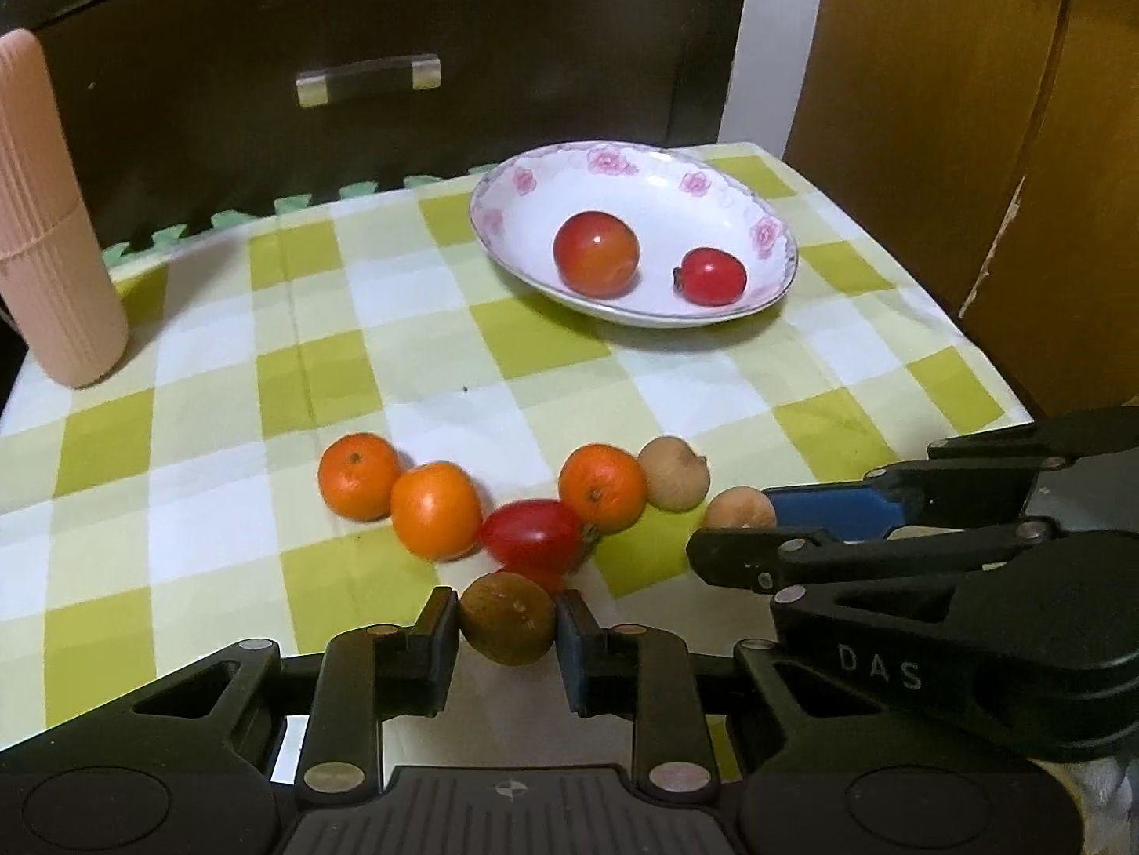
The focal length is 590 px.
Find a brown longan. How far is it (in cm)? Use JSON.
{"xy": [509, 620], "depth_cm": 14.4}
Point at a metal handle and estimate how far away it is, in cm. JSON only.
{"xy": [369, 78], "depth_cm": 29.9}
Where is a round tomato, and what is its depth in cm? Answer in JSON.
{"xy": [596, 253], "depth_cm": 26.8}
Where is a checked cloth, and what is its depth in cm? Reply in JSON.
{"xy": [262, 379], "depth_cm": 26.3}
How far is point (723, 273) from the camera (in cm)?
27.3
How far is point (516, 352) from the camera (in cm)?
28.0
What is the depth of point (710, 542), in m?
0.171
